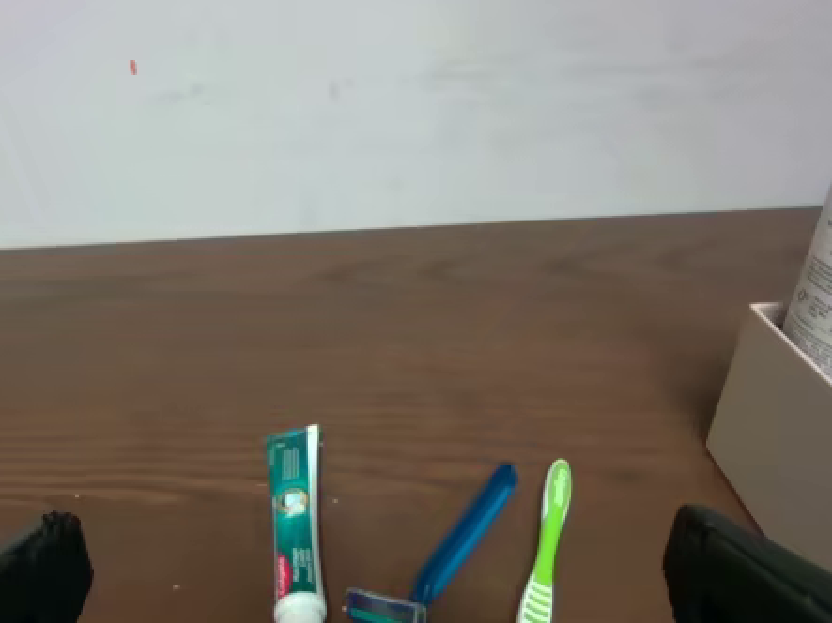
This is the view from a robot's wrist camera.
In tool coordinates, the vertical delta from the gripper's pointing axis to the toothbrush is 14.7 cm down.
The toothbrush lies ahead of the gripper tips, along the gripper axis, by 10.0 cm.
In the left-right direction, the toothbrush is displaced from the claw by 7.2 cm right.
